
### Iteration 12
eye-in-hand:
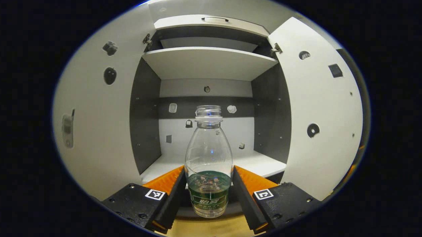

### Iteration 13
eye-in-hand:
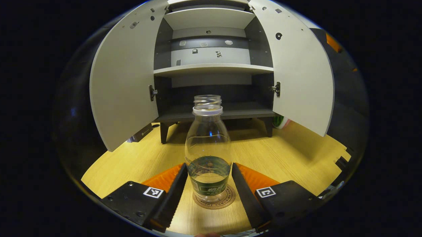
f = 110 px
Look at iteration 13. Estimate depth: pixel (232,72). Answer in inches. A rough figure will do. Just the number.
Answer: 18
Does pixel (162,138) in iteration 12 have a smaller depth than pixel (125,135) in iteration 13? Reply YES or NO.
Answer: NO
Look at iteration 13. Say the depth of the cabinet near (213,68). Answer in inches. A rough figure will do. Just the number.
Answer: 13
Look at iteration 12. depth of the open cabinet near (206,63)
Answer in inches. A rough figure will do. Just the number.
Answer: 14
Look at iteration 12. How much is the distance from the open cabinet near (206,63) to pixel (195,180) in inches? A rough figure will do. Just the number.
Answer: 16
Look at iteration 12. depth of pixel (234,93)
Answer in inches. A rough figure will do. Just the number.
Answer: 21
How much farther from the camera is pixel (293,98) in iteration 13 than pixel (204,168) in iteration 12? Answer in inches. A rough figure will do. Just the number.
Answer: 6
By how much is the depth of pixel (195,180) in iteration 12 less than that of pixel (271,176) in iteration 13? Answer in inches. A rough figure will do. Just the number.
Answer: 5
